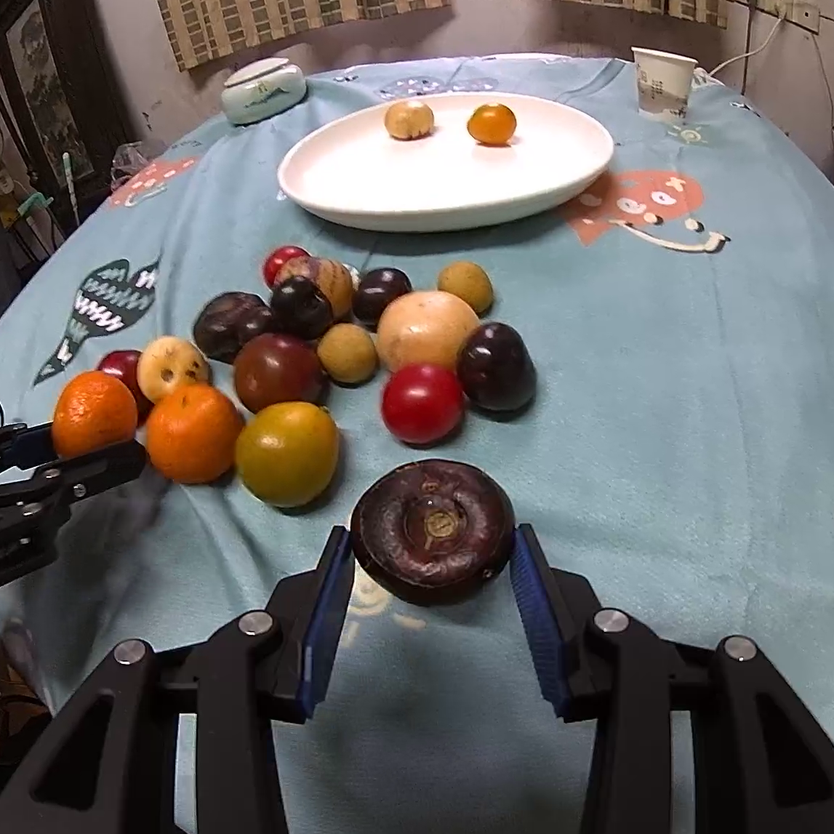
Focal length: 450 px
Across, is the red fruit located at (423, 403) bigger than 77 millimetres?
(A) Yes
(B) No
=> B
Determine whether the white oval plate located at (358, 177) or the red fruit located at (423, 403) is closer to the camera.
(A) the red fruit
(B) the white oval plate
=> A
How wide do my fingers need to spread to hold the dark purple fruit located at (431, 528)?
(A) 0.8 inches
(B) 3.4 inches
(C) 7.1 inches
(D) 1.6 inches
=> D
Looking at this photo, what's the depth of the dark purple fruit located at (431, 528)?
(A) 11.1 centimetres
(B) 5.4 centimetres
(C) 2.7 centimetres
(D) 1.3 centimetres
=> A
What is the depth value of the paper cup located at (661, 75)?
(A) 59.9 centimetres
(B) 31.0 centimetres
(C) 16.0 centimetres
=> B
